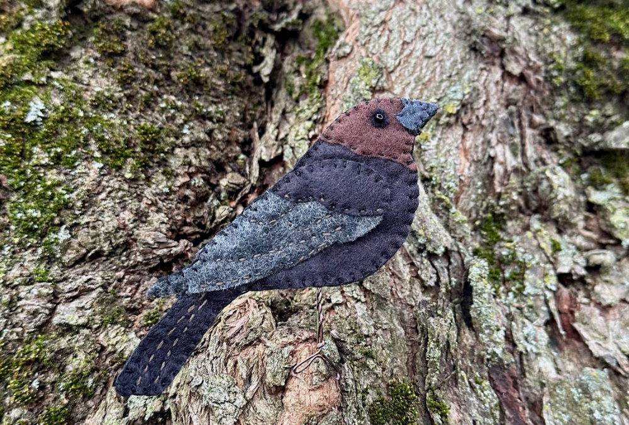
What's the camera's distance to the bent wire foot? Use mm.
127 mm
depth from camera for the brown-headed cowbird figure
Use mm.
121 mm
Compared with the point at (512, 333), is the point at (251, 218) closer to the camera?
yes
depth of the dark gray felt body at (304, 271)
Use mm.
121 mm
The point at (29, 242) — depth? Use mm.
131 mm
